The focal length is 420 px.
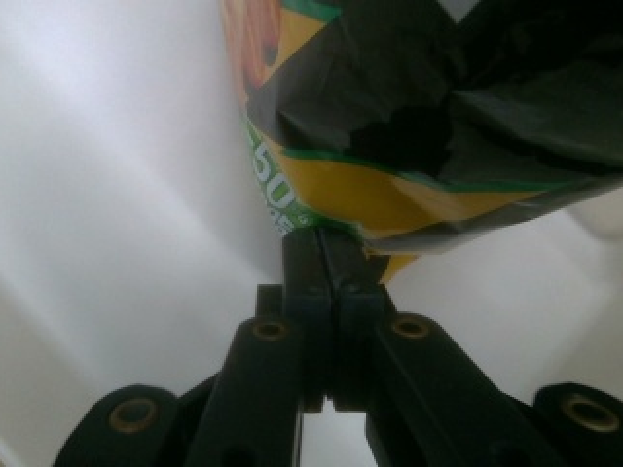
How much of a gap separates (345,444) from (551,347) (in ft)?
0.287

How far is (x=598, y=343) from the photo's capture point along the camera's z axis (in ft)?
0.523

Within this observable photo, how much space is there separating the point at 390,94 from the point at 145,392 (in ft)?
0.184

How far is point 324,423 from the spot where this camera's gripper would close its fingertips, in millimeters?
69

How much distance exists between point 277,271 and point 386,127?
93mm

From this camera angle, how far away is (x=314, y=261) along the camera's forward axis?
9.1 cm

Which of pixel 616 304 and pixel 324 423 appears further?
pixel 616 304

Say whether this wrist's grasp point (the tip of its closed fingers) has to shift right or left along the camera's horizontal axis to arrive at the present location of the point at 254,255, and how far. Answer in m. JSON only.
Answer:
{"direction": "left", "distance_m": 0.021}

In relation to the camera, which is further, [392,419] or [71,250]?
[71,250]

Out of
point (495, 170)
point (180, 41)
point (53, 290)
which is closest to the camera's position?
point (495, 170)

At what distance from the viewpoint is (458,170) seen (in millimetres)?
69

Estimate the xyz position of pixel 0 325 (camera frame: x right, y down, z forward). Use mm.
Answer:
(-103, 31, 131)

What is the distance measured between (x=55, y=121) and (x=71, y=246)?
47 millimetres

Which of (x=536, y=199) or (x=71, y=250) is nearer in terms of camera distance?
(x=536, y=199)

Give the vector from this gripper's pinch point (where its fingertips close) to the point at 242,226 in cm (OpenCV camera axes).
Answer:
(-2.5, -0.9, 4.1)

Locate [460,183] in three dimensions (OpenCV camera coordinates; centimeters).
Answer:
(2.4, -0.8, 7.1)

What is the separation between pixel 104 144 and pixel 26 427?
0.098m

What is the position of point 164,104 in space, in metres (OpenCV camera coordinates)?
(-0.056, -0.049, 0.156)

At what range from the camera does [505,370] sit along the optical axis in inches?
6.45

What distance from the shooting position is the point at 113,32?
15.6 cm

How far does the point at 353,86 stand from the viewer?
0.218 feet

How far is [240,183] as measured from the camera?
15.6 cm

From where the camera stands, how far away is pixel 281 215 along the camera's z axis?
0.118 m

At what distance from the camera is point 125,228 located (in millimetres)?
145

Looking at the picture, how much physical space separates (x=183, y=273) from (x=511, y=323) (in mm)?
124

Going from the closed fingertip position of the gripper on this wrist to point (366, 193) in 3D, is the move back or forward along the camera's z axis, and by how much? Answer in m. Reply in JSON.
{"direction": "back", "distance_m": 0.028}

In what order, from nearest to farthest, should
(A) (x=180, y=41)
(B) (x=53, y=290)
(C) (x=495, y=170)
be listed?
(C) (x=495, y=170) → (B) (x=53, y=290) → (A) (x=180, y=41)
